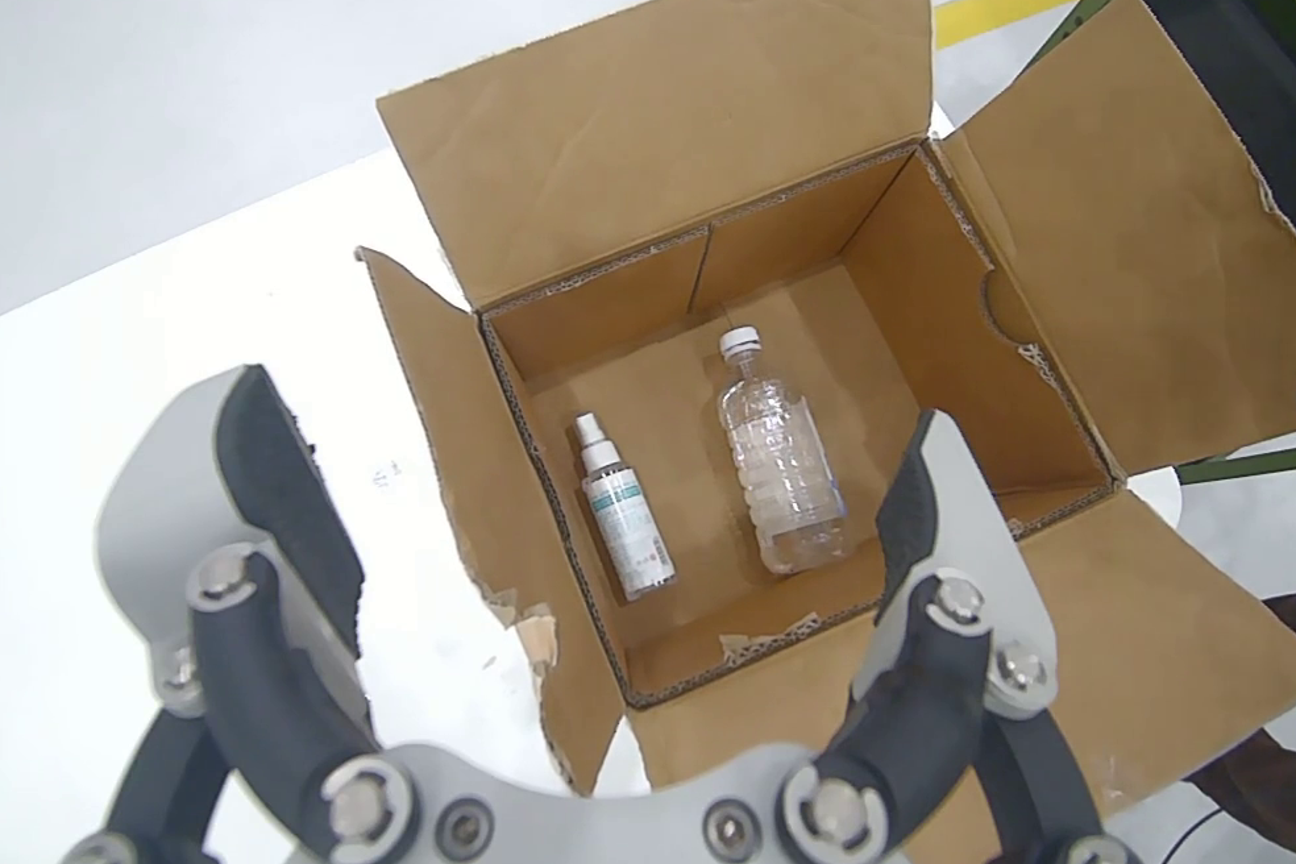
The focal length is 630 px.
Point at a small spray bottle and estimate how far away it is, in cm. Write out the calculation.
Position in the image: (619, 507)
Endpoints: (582, 413), (652, 590)
Apparent size = sqrt((652 - 582)^2 + (590 - 413)^2) = 190 px
True size ≈ 14.0 cm
Distance = focal length * true size / apparent size = 630 * 14.0 / 190 = 46.4 cm
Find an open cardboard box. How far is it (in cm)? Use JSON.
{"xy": [705, 117], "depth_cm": 34.9}
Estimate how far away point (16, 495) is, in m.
0.51
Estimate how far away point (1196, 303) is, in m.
0.30
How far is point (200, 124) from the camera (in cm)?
127.0
